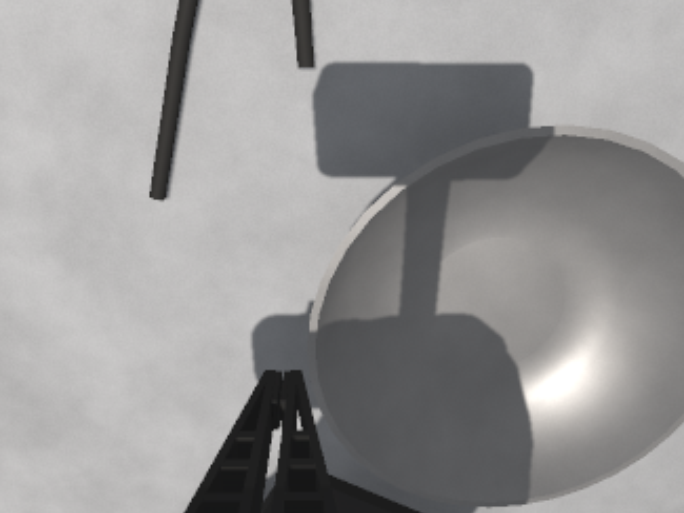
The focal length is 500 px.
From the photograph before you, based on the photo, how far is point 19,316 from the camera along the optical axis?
21.9 cm

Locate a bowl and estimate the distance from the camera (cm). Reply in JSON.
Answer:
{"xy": [525, 316], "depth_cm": 22.5}

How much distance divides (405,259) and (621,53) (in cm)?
10.9

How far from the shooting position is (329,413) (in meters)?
0.195

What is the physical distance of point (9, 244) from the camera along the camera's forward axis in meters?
0.208

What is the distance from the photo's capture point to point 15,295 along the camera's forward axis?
21.6 centimetres

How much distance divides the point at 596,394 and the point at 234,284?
0.169 m

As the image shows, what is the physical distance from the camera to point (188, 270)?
21.5 cm

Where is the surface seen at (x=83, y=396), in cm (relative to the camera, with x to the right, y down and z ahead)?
(-12.4, 6.7, 23.4)

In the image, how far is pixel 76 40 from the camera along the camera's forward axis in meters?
0.184

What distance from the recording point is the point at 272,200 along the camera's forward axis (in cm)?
20.7

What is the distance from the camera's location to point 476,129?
20.1 centimetres

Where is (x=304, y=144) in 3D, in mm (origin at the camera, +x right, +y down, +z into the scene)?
(-15, -43, 200)
